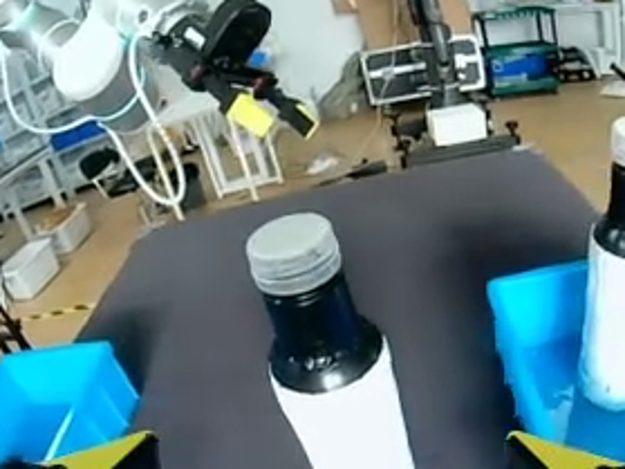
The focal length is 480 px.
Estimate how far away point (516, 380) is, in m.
0.309
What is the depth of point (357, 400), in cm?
22.6
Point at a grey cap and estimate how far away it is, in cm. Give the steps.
Pixel: (292, 250)
Edges: (252, 268), (337, 240)
Apparent size = √((337 - 252)² + (268 - 240)²) = 89 px
Physical size ≈ 3.8 cm
Distance from the camera = focal length · physical size / apparent size = 480 · 3.8 / 89 = 20.5 cm
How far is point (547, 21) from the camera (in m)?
3.587
